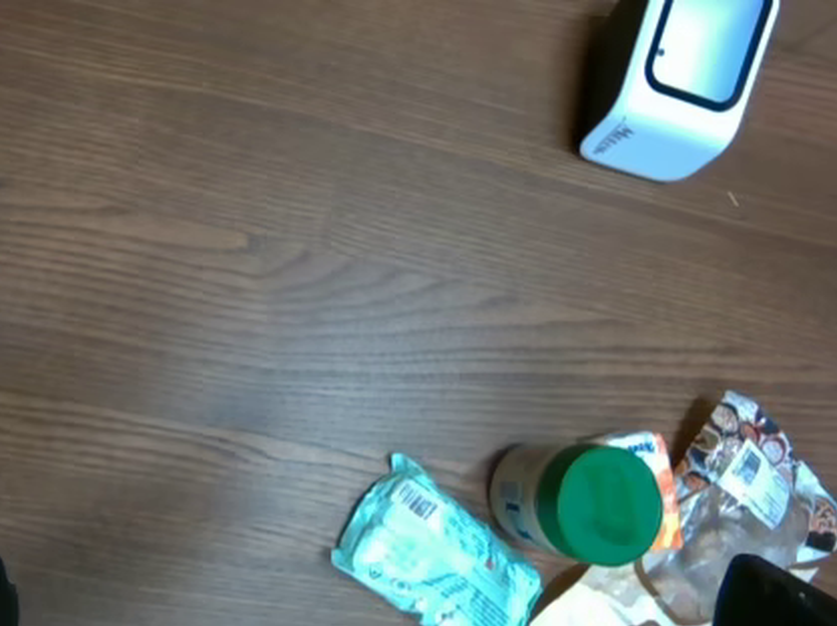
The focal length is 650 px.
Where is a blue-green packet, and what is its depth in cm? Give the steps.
Pixel: (418, 550)
Endpoints: (362, 504), (525, 624)
Size in the image = √((525 - 362)² + (624 - 504)²) = 202 px
Actual size ≈ 12.1 cm
Distance from the camera = focal length · actual size / size in the image = 650 · 12.1 / 202 = 38.9 cm
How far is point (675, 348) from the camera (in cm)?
47.1
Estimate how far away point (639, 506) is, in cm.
35.7
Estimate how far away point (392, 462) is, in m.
0.41
